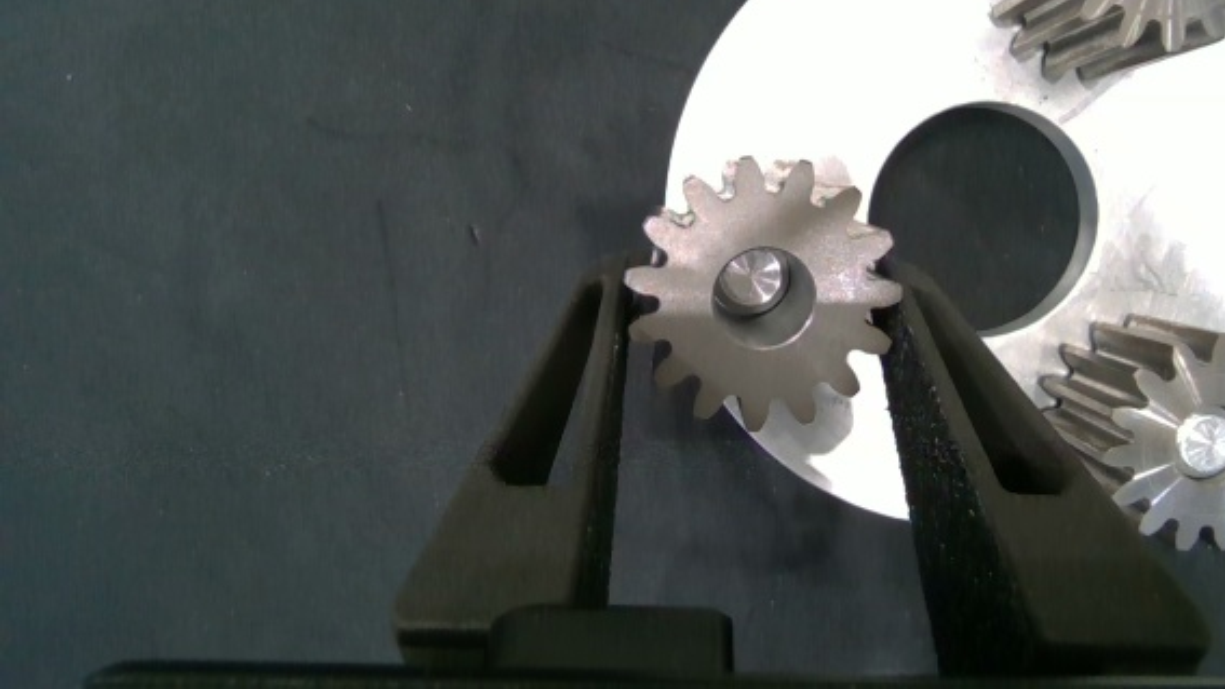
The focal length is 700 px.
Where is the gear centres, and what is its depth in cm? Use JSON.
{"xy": [1210, 430], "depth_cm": 12.9}
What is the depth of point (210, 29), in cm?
15.1
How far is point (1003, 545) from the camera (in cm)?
7.1
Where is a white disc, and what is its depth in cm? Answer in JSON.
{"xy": [1210, 193], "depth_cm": 15.2}
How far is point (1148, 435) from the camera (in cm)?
13.1
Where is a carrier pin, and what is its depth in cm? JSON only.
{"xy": [761, 281], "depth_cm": 12.4}
